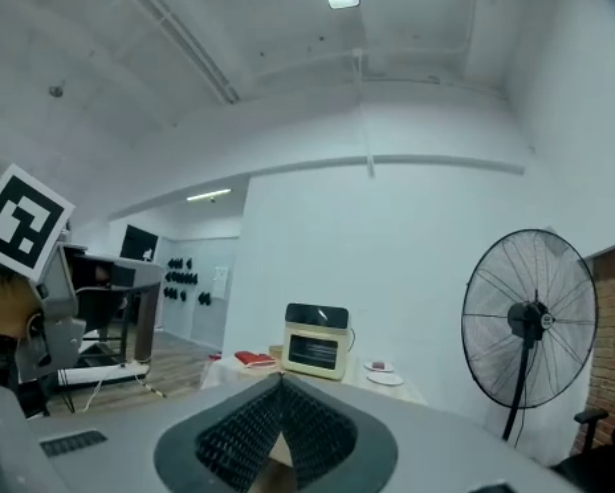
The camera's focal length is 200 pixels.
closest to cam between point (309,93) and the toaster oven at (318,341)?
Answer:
Going with the toaster oven at (318,341).
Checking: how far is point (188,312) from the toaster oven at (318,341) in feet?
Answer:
Best guess: 13.7 feet.
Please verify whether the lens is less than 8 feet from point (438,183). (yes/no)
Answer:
yes
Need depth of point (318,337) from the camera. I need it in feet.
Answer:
2.3 feet or so.
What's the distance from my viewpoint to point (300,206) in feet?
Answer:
About 4.9 feet.
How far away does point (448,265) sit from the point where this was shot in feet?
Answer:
Roughly 3.6 feet.
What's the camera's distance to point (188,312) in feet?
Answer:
About 12.4 feet.
